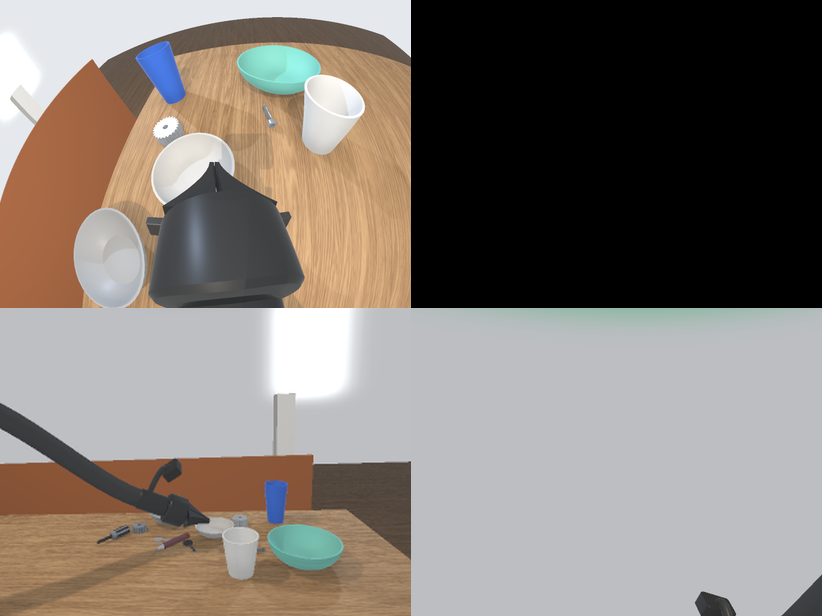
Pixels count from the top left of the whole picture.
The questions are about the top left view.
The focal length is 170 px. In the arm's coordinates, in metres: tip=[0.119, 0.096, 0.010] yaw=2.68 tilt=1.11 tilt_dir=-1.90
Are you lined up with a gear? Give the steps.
Gear: pixel (168, 133)
Going straight down, the gripper lands at: (222, 183)
Gap right in the image ~ -0.072 m
Gap up in the image ~ 0.085 m
Image right, in the arm's axes = (cos(yaw), sin(yaw)) = (cos(2.68), sin(2.68)) = (-0.895, 0.445)
Image up, in the arm's axes = (-sin(yaw), cos(yaw)) = (-0.445, -0.895)
Move = gap right * image right + gap up * image up = -0.072 * (-0.895, 0.445) + 0.085 * (-0.445, -0.895) = (0.027, -0.108) m
Target = tip + move = (0.119, 0.096) + (0.027, -0.108) = (0.146, -0.012) m
Distance to move = sqrt(0.027**2 + (-0.108)**2) = 0.111 m
Lined up (within 0.02 m)? 0.111 >= 0.02, so no
